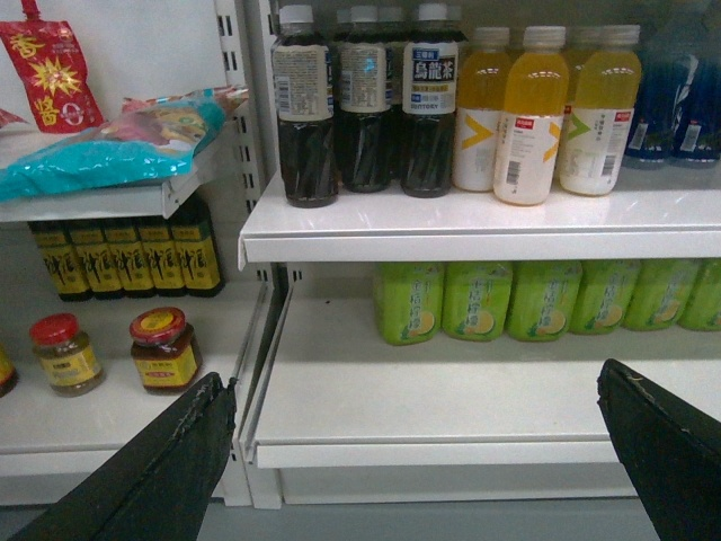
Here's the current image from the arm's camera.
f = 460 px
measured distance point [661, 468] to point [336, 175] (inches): 19
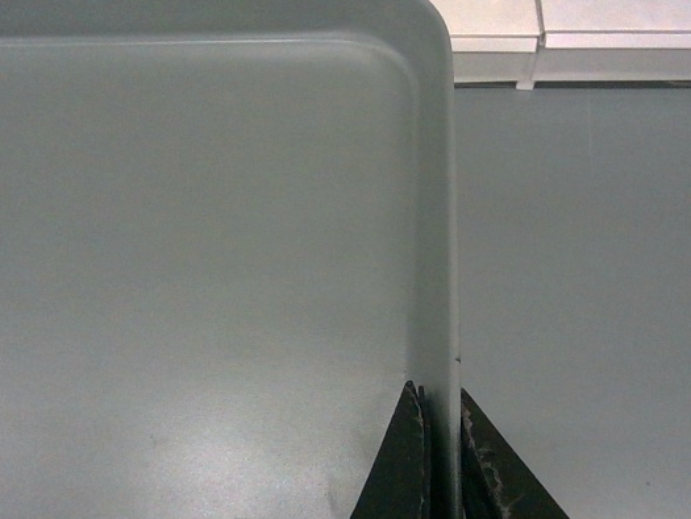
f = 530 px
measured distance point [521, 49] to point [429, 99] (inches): 45
